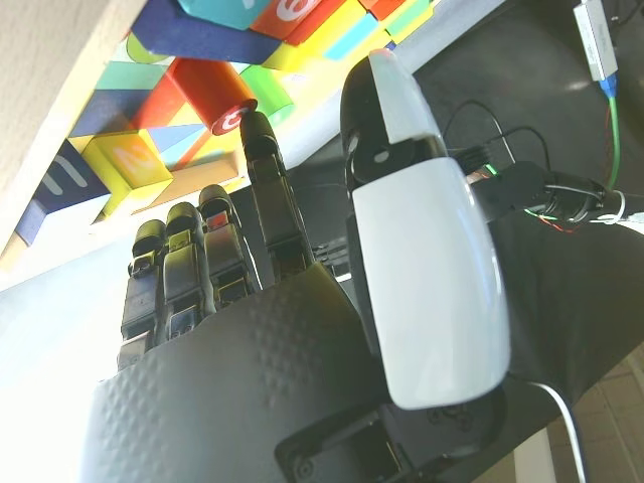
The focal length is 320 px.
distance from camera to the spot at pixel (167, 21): 8.3 cm.
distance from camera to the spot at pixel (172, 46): 9.1 cm.
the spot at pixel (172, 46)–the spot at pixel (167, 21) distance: 0.8 cm.
